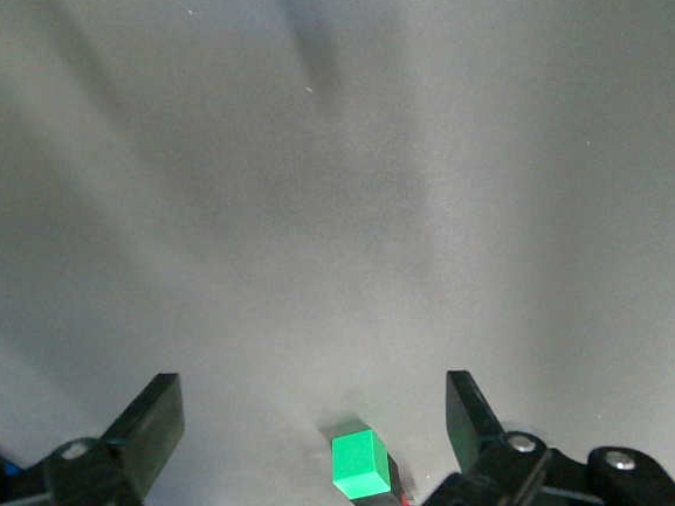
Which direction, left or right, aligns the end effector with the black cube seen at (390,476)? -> Aligning the TCP with the black cube seen at (390,476) requires a shift to the right.
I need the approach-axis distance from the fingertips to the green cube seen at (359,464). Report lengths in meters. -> Projected onto the approach axis, the distance from the fingertips to the green cube seen at (359,464) comes to 0.166 m.
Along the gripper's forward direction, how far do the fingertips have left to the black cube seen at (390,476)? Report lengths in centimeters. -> The forward offset of the black cube seen at (390,476) from the gripper's fingertips along the tool axis is 18.7 cm.
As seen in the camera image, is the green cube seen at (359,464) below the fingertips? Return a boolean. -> True.
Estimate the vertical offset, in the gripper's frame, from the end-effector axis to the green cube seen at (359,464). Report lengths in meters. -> For the arm to point straight at the green cube seen at (359,464), its up/down shift in the gripper's own frame is 0.130 m down.
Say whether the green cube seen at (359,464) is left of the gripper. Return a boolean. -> false
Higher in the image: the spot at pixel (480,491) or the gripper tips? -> The gripper tips are higher in the image.
